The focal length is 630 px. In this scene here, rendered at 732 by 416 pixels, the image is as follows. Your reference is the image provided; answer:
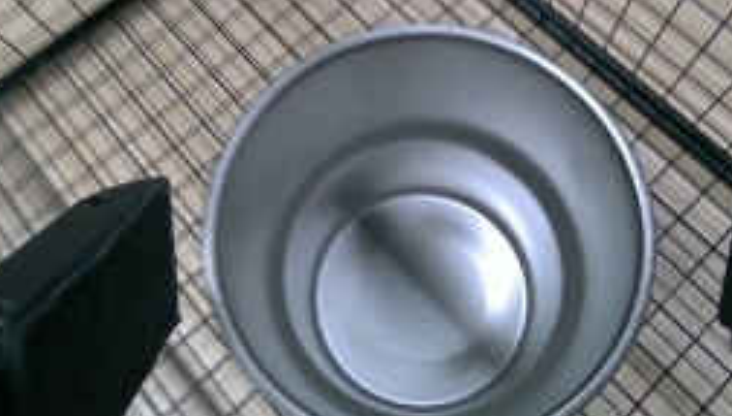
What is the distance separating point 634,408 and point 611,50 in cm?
11.7

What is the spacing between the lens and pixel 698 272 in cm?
19.3

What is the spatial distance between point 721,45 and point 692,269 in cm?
8.2

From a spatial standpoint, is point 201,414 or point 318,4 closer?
point 201,414

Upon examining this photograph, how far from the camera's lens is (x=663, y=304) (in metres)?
0.191

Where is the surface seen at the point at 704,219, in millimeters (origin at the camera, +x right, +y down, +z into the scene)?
(107, 4, 197)

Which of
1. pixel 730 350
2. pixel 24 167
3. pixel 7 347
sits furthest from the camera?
pixel 24 167

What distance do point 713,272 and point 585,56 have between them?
81 mm

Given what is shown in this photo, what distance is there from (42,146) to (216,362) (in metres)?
0.099

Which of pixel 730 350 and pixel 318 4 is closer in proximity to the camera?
pixel 730 350

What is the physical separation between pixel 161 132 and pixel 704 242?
0.182 m

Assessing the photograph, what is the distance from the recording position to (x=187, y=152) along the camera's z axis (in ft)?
0.714

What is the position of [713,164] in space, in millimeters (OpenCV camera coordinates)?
(112, -14, 199)

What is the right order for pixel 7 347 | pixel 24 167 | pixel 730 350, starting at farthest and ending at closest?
pixel 24 167
pixel 730 350
pixel 7 347

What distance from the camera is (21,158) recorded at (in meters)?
0.221

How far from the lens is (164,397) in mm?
196

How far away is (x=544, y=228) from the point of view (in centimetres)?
13.4

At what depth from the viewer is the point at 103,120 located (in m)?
0.223

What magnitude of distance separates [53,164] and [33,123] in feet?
0.061

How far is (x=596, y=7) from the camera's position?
220 millimetres

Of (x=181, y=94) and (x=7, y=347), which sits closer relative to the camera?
(x=7, y=347)

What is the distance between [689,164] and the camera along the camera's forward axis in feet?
0.662

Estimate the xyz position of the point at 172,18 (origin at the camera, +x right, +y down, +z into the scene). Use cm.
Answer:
(-7.2, -7.1, 23.3)
